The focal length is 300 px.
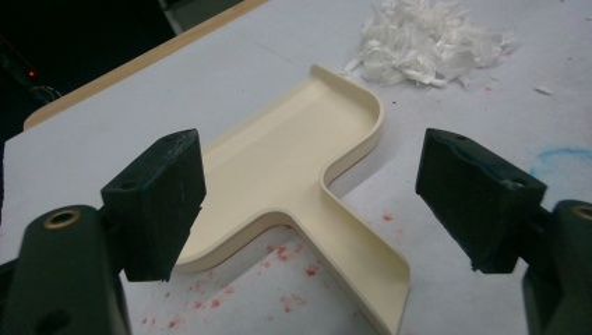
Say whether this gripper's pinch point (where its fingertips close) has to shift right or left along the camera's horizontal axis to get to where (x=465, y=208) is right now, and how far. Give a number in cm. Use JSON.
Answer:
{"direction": "right", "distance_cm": 4.3}

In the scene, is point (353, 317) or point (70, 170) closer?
point (353, 317)

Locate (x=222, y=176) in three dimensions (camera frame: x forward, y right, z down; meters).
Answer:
(0.214, -0.052, 0.006)

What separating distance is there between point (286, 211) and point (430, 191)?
88mm

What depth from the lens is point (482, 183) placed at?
78 mm

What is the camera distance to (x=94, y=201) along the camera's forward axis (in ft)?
0.755

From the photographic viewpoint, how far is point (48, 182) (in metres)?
0.260

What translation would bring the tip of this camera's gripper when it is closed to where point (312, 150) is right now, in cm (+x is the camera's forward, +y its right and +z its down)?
(10.3, 0.6, -0.8)

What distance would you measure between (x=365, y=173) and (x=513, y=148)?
0.086 meters

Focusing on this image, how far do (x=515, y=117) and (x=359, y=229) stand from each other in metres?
0.125

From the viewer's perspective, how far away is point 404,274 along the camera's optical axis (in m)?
0.145

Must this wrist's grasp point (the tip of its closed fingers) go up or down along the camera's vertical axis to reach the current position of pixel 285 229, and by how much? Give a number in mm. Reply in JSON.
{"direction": "down", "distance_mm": 40}

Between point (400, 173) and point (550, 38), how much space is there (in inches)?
6.77

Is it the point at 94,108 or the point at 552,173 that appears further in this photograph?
the point at 94,108

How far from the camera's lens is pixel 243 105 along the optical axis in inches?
10.43

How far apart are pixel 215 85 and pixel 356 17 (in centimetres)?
16.6

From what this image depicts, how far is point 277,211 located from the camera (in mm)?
171

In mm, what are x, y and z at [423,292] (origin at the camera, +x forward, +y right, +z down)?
(138, 58, 57)

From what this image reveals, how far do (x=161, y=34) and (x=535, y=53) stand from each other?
169.8cm

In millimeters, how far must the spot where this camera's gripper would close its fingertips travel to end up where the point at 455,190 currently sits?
48

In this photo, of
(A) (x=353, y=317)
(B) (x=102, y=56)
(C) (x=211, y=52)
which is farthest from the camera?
(B) (x=102, y=56)

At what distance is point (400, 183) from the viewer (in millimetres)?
178

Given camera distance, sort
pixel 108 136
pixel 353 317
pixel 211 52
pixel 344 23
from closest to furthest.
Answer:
pixel 353 317
pixel 108 136
pixel 344 23
pixel 211 52

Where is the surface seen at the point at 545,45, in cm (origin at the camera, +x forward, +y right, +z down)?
(22.5, 18.7, -9.2)

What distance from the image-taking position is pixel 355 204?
0.176 meters

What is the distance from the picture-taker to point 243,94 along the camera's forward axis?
0.908 feet
